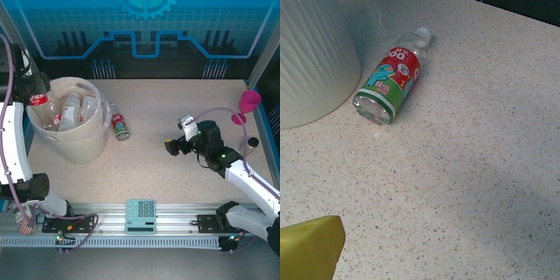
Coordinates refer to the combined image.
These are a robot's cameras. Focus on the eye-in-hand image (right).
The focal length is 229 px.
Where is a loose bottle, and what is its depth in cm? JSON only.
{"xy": [391, 79], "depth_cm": 32.9}
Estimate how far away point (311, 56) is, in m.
0.279
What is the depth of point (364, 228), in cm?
27.2
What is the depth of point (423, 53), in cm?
42.3
